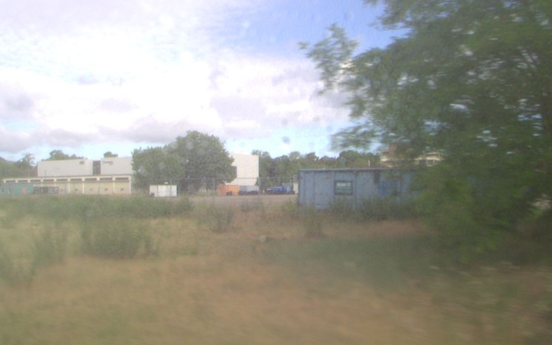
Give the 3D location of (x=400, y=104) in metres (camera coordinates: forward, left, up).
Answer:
(7.15, -1.69, 0.89)

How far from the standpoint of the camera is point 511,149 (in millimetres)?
6540

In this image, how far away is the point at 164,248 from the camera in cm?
1125

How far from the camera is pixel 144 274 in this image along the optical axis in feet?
26.3

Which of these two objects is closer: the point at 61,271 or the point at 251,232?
the point at 61,271

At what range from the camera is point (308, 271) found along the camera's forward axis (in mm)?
7768

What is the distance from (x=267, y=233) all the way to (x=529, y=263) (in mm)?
7617

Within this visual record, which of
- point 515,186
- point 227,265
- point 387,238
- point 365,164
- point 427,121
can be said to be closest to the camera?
point 515,186

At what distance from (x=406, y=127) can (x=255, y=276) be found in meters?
3.04

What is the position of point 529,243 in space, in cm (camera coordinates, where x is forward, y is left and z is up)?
(934, -449, -121)

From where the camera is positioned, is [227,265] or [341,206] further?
[341,206]

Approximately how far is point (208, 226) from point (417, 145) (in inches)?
392

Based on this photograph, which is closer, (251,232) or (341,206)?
(251,232)

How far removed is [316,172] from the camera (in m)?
18.2

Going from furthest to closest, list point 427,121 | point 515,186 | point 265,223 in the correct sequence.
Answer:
point 265,223
point 427,121
point 515,186

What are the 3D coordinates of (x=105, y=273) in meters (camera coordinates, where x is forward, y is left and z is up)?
(8.34, 2.85, -1.63)

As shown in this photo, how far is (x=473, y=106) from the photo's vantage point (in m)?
7.06

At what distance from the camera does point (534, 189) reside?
24.2 ft

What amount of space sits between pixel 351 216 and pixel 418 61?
8.99 meters

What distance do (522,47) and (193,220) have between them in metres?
12.9

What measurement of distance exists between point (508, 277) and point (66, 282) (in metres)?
6.28

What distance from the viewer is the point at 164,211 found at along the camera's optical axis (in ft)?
61.9

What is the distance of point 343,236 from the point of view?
12.3 m
